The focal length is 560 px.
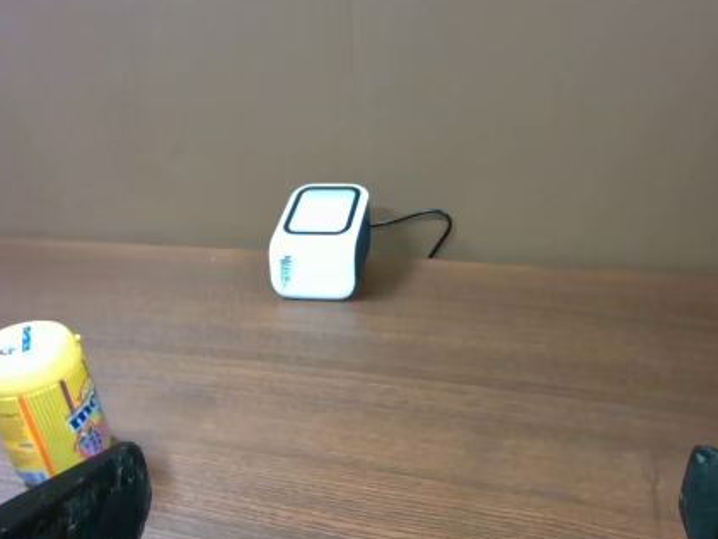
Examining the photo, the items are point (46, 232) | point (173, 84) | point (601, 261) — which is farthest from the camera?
point (46, 232)

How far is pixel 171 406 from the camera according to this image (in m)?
0.437

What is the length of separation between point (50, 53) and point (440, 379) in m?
0.621

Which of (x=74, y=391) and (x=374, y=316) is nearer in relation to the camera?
(x=74, y=391)

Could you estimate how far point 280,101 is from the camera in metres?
0.645

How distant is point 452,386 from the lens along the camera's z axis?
1.403ft

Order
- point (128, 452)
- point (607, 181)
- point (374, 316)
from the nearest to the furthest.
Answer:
point (128, 452)
point (374, 316)
point (607, 181)

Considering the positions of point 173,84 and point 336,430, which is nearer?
point 336,430

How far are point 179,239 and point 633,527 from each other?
644 mm

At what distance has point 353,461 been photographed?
365mm

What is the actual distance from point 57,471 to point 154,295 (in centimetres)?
27.3

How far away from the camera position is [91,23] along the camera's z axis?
67.3 cm

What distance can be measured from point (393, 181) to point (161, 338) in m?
0.300

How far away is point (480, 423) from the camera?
0.385 meters

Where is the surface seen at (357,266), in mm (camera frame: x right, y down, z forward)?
(0, -2, 569)

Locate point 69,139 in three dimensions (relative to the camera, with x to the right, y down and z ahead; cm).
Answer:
(-37.1, -16.9, 75.2)

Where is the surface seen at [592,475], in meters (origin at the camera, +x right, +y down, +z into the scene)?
(0.146, 0.128, 0.331)

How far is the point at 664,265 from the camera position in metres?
0.592

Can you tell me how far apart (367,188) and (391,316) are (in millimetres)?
190

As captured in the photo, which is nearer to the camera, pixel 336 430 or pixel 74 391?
pixel 74 391

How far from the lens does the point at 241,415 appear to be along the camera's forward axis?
0.420 metres

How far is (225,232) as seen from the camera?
746 mm

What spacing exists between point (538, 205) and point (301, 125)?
28.8 centimetres
